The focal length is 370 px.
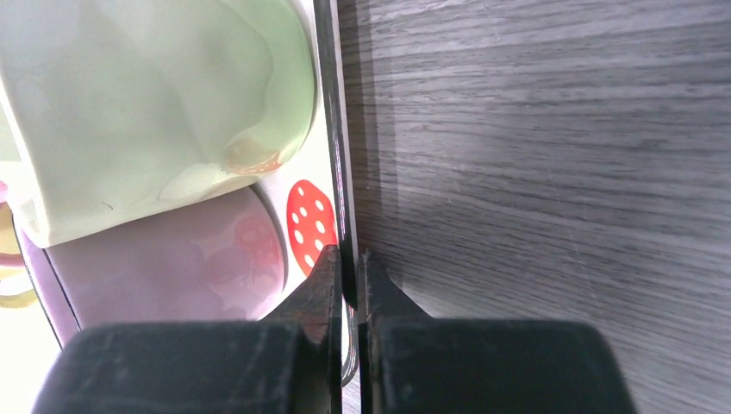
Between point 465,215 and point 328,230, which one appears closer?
point 465,215

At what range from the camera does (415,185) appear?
4.91 inches

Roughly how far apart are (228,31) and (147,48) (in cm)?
2.2

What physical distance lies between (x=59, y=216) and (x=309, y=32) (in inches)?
3.48

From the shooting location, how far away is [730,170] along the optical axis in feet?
0.244

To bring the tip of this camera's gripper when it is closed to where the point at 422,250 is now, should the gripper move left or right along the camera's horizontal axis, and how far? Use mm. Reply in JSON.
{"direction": "right", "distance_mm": 25}

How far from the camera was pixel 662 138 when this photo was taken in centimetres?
8.0

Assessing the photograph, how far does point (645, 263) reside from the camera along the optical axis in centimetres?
8.9

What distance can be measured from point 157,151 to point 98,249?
0.050m

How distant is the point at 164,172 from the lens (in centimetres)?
9.9

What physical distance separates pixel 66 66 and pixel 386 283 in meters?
0.087

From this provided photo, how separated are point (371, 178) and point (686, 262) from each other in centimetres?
9.1

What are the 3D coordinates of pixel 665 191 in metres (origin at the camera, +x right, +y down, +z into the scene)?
(0.068, -0.005, 0.082)

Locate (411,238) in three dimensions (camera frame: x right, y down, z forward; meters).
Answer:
(0.018, 0.010, 0.133)

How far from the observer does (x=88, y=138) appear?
0.261 feet

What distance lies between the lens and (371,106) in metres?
0.127

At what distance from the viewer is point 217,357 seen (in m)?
0.033

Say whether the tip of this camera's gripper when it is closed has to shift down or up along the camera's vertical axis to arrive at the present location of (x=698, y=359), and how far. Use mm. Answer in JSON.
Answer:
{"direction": "down", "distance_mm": 17}

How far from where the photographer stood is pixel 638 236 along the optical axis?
8.8 cm

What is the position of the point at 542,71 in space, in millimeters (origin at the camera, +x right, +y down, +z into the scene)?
(45, -34, 91)

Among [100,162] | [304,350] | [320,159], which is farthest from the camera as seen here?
[320,159]

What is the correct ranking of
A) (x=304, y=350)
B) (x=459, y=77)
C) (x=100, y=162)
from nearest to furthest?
(x=304, y=350) → (x=100, y=162) → (x=459, y=77)

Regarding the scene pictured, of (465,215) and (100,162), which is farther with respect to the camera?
(465,215)

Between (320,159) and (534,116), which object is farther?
(320,159)

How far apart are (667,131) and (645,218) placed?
2.0 centimetres

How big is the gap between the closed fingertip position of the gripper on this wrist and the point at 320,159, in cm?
4.0

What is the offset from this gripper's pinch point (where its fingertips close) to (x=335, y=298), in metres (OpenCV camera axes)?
(-0.004, 0.008, -0.039)
